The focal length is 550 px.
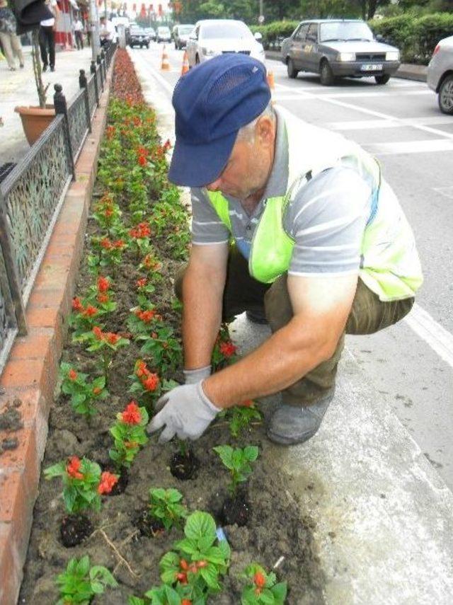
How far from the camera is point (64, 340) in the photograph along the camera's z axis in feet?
9.21

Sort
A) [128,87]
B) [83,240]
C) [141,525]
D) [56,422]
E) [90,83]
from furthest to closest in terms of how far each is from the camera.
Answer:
[128,87] > [90,83] > [83,240] > [56,422] > [141,525]

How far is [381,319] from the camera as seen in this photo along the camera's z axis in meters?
2.37

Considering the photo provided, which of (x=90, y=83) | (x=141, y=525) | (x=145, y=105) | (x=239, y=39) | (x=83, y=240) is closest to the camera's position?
(x=141, y=525)

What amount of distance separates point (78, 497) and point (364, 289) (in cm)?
135

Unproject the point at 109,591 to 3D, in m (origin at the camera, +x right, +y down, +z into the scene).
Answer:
(-0.37, 0.90, 1.71)

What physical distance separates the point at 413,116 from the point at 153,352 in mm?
9322

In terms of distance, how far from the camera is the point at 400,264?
7.22ft

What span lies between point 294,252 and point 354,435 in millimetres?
1030

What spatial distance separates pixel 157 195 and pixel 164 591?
4096mm

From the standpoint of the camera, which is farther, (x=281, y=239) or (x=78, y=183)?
(x=78, y=183)

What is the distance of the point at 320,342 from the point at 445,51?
945cm

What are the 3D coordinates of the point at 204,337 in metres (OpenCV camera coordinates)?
(-0.10, 0.15, 2.38)

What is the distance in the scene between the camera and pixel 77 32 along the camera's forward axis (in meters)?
29.8

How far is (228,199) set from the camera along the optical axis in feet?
7.23

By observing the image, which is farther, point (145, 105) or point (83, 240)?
point (145, 105)

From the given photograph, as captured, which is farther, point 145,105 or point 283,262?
point 145,105

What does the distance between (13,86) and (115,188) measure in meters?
9.08

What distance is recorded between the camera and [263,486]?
2.08 m

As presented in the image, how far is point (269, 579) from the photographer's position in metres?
1.61

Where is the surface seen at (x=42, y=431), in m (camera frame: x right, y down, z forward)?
(-0.72, 0.51, 2.14)

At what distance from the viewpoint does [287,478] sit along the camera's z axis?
7.29 ft

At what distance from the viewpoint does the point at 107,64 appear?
46.4ft
